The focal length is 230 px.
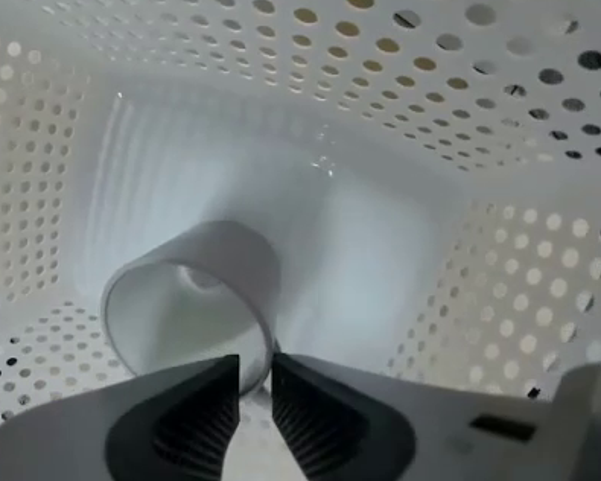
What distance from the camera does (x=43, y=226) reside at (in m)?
0.119

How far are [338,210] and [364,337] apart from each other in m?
0.116

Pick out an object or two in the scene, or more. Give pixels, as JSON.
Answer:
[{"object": "white cup", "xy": [190, 305]}]

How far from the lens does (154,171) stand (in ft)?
0.499

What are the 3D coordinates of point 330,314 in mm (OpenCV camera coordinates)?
(27, 63, 194)

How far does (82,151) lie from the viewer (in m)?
0.129

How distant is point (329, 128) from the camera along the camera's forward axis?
0.505ft

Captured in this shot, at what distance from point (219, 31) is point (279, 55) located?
0.098ft

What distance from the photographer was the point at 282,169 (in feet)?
0.534

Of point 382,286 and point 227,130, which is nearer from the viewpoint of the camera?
point 227,130

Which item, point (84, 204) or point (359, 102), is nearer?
point (359, 102)

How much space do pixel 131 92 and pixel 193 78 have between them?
61mm

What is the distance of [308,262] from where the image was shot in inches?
7.15

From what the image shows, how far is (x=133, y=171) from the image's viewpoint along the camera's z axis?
0.150 metres

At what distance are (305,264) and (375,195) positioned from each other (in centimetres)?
7.4

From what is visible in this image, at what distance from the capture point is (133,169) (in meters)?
0.149

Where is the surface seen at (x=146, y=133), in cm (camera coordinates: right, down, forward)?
(-11.7, -8.7, 14.4)
